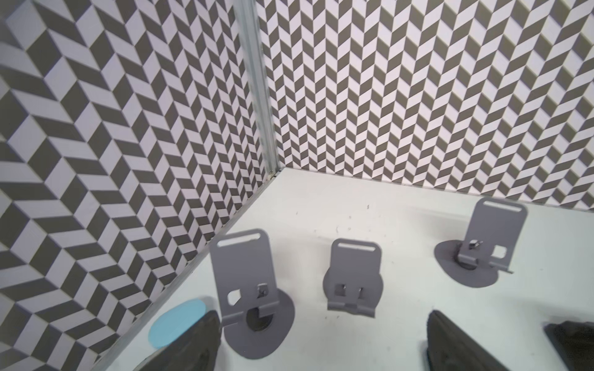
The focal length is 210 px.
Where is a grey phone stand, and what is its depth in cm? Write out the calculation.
Position in the image: (242, 264)
Endpoints: (219, 301), (278, 289)
Size in pixels = sqrt((278 - 219)^2 + (301 - 289)^2) = 60 px
Physical size: about 6.1 cm
Distance = focal length * physical size / size in pixels = 210 * 6.1 / 60 = 21.4 cm
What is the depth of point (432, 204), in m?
0.435
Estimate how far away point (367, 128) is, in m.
0.486
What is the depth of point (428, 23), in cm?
36.3
